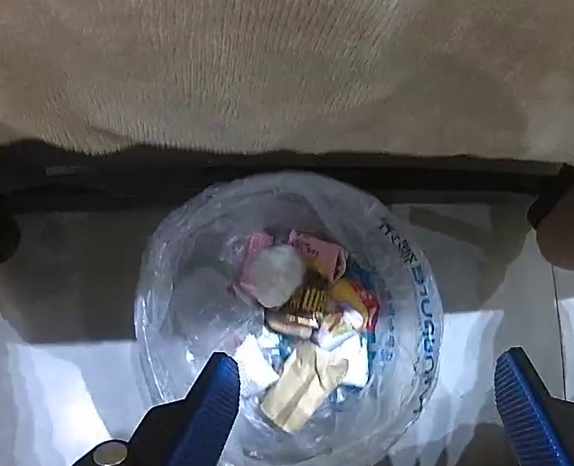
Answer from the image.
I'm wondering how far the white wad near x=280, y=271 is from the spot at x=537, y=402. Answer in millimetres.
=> 382 mm.
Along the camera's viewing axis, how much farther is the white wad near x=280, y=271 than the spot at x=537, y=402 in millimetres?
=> 378 mm.
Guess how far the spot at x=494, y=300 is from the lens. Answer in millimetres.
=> 550 mm.
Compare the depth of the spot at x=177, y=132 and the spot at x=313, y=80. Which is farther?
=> The spot at x=177, y=132.
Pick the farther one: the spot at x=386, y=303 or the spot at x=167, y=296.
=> The spot at x=386, y=303.
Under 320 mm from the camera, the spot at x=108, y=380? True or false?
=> False.
